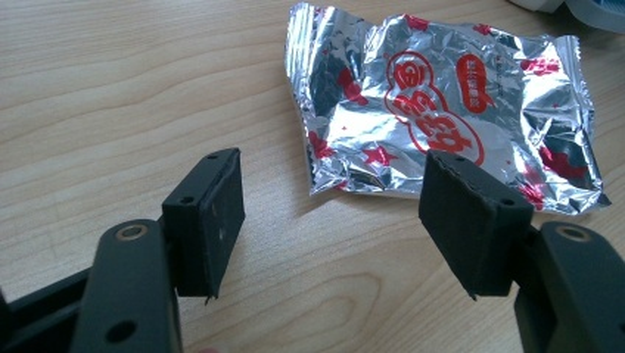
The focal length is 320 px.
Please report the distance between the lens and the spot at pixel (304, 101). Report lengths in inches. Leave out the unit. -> 5.3
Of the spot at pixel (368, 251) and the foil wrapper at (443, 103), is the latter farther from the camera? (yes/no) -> Yes.
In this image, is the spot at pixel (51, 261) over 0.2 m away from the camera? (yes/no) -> No.
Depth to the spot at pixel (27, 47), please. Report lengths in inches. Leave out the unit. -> 5.5
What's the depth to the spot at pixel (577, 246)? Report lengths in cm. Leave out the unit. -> 6.5
